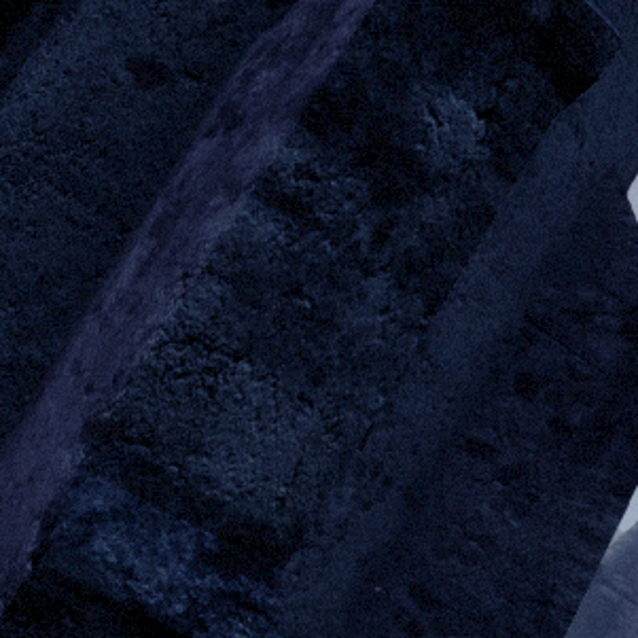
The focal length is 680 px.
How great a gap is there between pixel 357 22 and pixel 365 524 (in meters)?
3.13

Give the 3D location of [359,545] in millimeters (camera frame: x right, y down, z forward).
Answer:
(221, 1361, 4193)

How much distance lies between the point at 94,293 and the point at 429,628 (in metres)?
3.11

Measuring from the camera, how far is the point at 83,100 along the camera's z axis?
258cm

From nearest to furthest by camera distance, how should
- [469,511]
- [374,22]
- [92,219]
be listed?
1. [374,22]
2. [92,219]
3. [469,511]

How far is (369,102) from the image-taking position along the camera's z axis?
5.74ft

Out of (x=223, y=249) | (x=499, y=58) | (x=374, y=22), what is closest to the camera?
(x=223, y=249)

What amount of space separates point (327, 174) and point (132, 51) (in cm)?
137

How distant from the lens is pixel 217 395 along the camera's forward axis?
164 centimetres

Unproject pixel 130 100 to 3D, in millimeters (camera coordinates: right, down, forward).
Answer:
(-755, -869, 2598)

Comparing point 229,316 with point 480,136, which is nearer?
point 229,316

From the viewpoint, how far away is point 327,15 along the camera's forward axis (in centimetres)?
198

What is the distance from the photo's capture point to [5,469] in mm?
2136

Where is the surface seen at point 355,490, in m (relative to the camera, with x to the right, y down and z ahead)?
(0.18, 0.96, 3.91)

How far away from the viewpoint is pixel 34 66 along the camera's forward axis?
8.46 feet

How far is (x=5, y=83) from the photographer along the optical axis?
2.71 meters

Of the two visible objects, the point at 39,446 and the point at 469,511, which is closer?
the point at 39,446

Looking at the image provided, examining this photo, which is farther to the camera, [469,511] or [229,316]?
[469,511]

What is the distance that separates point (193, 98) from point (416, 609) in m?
3.39

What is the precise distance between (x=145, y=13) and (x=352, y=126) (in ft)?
4.58

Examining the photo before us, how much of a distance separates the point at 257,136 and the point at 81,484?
1012 mm

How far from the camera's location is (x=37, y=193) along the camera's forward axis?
2541mm

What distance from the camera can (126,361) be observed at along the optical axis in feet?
5.42
